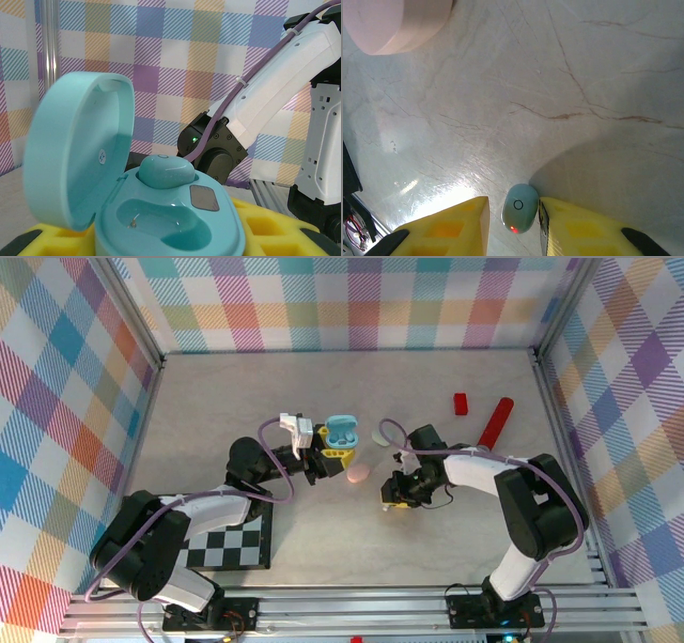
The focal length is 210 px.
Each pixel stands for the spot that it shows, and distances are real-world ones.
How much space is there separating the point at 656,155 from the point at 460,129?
8.9 cm

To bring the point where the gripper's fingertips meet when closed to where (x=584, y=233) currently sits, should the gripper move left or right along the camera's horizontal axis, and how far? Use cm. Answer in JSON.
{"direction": "right", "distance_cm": 2.3}

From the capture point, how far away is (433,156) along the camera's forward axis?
5.66 inches

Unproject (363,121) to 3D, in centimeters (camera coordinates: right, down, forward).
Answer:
(-14.4, -0.8, 20.2)

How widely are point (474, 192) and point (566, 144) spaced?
0.074 meters

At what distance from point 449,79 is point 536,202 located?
0.238ft

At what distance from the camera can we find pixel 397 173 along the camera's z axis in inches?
7.77

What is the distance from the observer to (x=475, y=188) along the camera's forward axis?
12.7cm

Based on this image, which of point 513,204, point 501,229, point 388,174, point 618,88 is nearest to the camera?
point 618,88

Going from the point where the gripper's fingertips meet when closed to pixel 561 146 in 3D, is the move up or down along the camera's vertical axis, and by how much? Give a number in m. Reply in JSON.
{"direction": "up", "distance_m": 0.028}

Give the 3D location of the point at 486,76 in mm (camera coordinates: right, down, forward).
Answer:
(-10, -22, 90)

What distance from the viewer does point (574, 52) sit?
0.216 feet

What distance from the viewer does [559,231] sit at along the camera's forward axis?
63 mm

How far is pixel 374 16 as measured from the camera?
78 millimetres

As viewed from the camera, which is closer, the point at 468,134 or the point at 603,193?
the point at 603,193

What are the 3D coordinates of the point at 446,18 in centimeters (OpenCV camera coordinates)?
(-2.7, -4.6, 8.7)

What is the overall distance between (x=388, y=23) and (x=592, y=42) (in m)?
0.072

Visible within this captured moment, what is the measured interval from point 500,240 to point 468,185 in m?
0.041

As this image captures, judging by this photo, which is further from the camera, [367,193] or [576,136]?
[367,193]

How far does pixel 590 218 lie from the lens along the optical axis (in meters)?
0.070

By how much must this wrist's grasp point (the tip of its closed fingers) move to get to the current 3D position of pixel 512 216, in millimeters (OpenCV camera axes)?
(-1, 4, 1)

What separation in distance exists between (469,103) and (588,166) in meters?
0.061

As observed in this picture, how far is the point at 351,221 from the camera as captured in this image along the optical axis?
38.8 centimetres

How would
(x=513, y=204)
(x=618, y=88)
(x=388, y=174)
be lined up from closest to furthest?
1. (x=618, y=88)
2. (x=513, y=204)
3. (x=388, y=174)

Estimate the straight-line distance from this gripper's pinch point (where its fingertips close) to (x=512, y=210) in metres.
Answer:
0.002

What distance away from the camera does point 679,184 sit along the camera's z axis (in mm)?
62

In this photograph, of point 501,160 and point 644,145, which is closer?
point 644,145
